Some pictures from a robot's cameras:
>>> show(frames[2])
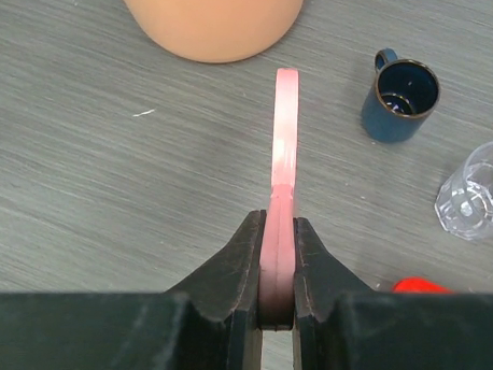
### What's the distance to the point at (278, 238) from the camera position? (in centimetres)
11.3 cm.

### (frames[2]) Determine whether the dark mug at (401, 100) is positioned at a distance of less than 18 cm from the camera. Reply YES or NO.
NO.

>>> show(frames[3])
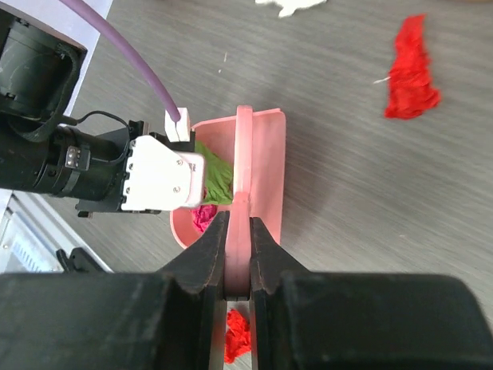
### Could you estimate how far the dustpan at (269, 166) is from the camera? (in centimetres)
29.4 cm.

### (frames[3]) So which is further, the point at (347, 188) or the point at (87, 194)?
The point at (347, 188).

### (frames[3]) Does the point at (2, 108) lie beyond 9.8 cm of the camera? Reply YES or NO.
YES.

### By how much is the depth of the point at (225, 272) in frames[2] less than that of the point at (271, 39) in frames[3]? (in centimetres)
25.4 cm.

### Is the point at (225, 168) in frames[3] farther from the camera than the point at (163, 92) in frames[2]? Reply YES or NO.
NO.

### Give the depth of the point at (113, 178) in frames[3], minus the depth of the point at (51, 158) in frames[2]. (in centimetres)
-20.3 cm.

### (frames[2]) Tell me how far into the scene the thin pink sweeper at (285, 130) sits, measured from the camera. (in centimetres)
16.1 cm.

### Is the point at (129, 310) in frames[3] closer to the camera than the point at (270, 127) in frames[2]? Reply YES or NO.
YES.

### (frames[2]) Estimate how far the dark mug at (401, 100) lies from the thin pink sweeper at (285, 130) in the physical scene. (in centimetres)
32.5 cm.

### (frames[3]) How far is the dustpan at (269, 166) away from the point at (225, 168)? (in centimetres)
5.7 cm.

